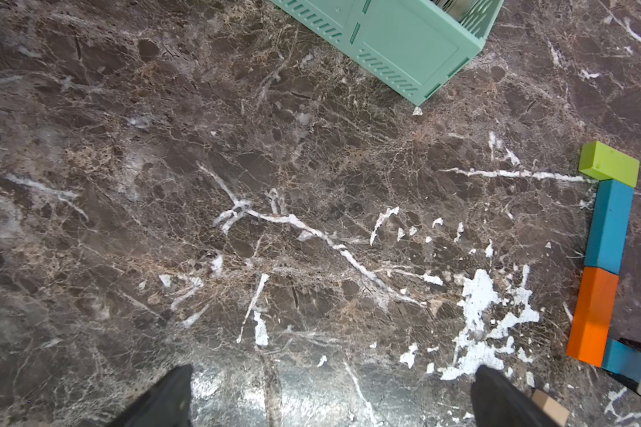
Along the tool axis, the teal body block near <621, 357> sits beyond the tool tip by 136 millimeters.
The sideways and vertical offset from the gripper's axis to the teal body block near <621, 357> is 283 millimeters to the right and 156 millimeters down.
